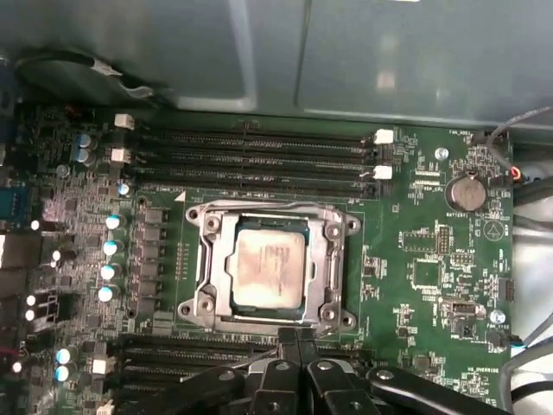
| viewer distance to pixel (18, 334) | 19.5 centimetres |
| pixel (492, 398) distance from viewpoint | 19.5 centimetres |
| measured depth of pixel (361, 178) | 20.0 centimetres |
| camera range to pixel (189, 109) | 21.1 centimetres |
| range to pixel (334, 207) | 20.0 centimetres |
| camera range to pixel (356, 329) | 19.8 centimetres |
